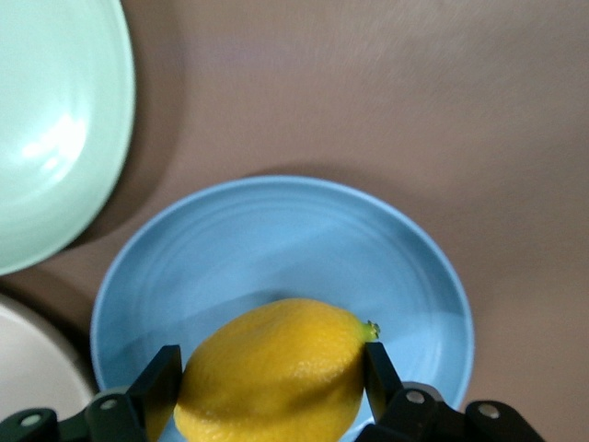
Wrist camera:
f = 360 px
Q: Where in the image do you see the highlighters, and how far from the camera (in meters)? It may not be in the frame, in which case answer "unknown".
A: unknown
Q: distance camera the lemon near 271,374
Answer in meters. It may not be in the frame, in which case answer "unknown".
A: 0.126
